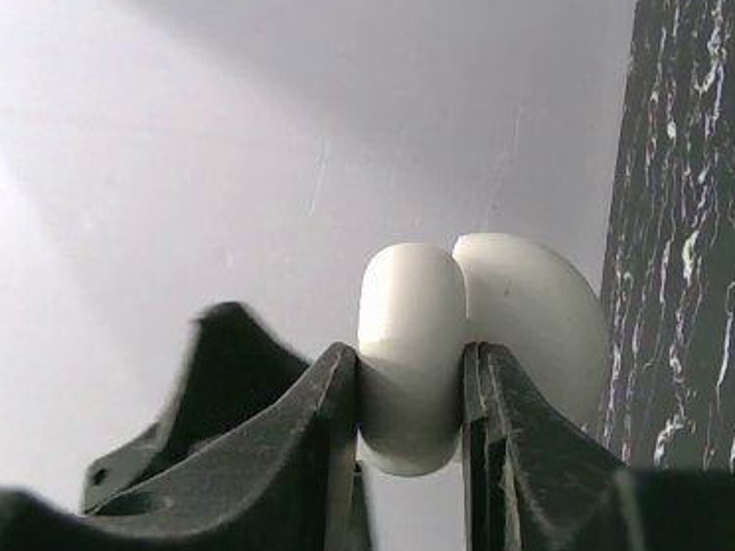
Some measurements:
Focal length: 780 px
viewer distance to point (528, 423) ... 10 cm
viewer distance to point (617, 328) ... 74 cm
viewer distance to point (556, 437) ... 9 cm
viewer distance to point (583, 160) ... 85 cm
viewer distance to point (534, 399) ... 11 cm
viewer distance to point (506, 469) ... 9 cm
